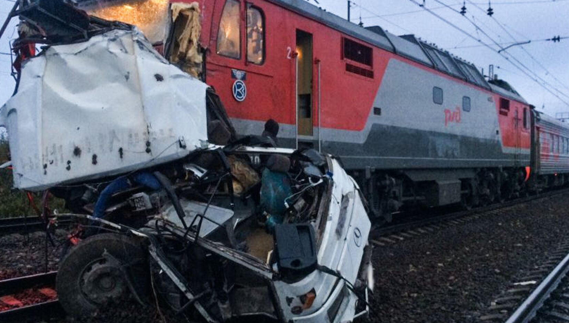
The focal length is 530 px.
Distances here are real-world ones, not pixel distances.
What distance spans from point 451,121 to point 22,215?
9548mm

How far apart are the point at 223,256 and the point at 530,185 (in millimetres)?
17514

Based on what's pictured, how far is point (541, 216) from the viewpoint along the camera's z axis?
12.7 meters

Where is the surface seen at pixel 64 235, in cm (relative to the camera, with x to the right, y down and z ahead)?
(-360, 121, 867)

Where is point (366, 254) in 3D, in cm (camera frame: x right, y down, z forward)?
(78, 89, 496)

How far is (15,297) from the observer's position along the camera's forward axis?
5127mm

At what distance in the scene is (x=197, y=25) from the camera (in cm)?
544

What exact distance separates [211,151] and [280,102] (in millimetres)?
2477

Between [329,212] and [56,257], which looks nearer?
[329,212]

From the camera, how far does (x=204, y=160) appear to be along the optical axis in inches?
179

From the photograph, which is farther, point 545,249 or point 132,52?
point 545,249

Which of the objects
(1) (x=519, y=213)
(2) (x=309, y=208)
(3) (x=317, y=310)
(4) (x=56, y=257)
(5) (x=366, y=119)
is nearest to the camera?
(3) (x=317, y=310)

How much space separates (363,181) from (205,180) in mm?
4523

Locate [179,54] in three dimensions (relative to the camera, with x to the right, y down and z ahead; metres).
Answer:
(-1.06, -1.09, 5.37)

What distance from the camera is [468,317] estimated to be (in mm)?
4762

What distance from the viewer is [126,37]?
182 inches

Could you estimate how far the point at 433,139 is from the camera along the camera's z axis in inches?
416

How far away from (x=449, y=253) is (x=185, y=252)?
4.97 meters

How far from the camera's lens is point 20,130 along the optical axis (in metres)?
4.69

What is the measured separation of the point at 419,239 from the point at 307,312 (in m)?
5.56

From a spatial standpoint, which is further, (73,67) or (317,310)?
(73,67)

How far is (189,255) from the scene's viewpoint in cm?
405

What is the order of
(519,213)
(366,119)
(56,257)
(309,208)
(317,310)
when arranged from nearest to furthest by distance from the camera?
(317,310) < (309,208) < (56,257) < (366,119) < (519,213)
